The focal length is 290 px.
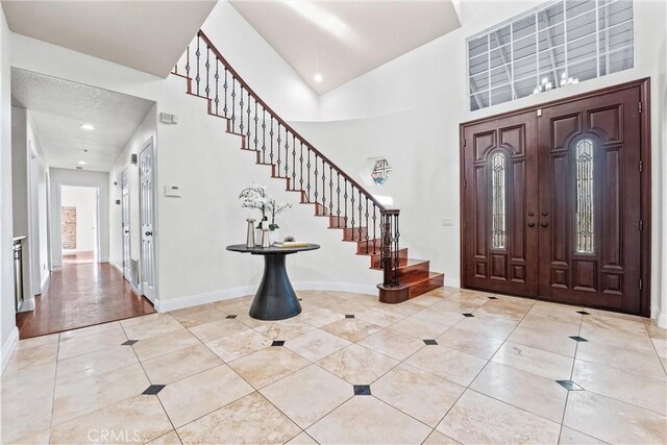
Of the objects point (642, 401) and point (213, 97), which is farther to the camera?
point (213, 97)

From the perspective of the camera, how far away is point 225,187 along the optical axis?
3924mm

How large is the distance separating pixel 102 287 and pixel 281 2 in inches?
229

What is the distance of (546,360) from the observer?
2203 millimetres

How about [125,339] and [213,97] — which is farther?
[213,97]

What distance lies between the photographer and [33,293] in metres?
3.98

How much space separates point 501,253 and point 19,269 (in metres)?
6.16

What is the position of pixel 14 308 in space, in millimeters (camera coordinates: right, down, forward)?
(-2812, 761, 2578)

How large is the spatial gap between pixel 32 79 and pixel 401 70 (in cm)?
495

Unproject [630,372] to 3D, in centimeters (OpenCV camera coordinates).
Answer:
(204, 103, 201)

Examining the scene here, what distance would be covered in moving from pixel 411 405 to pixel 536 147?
12.0 feet

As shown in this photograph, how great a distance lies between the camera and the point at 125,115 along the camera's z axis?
3822 millimetres

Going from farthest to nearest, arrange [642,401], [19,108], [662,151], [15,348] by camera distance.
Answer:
[19,108] → [662,151] → [15,348] → [642,401]

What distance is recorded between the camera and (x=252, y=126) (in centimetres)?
533

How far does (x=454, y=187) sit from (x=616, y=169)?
70.7 inches

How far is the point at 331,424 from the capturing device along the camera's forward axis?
1.51 m

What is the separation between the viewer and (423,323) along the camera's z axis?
3.00 metres

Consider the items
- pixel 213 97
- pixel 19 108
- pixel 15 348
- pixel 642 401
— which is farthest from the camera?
pixel 213 97

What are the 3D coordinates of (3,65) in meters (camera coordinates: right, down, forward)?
(-2.62, -1.25, 2.32)

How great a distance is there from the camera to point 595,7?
3488 mm

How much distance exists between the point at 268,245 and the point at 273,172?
5.11 feet

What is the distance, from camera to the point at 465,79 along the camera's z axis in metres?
4.43

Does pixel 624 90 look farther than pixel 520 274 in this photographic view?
No
